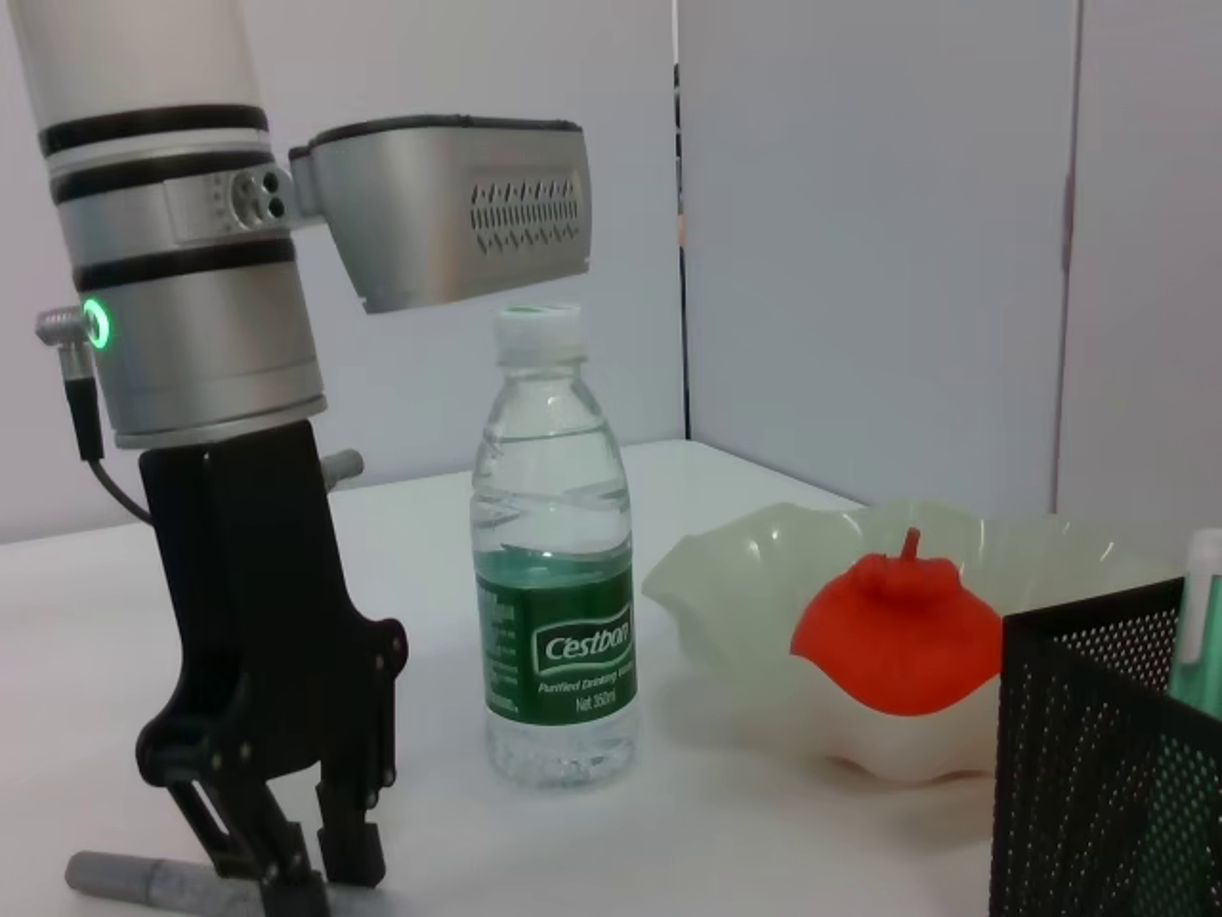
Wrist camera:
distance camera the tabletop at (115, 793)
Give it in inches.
17.6
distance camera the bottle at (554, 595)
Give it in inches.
16.2
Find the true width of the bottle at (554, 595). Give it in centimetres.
5.8
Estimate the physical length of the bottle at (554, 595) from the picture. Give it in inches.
6.9
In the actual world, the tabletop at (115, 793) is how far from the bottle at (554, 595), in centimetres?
19.0
